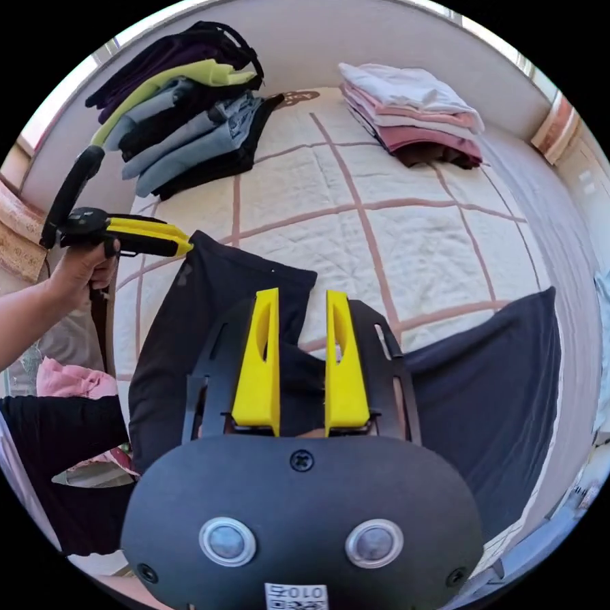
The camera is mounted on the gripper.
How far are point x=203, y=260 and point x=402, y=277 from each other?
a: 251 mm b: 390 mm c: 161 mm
a
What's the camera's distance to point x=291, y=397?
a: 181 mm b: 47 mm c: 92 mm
a
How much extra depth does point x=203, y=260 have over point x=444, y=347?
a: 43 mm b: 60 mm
b
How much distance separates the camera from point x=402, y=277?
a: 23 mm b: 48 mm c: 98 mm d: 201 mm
d
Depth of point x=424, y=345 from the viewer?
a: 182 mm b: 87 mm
a
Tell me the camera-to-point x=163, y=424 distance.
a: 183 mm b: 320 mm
a
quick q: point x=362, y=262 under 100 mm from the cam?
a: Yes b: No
b
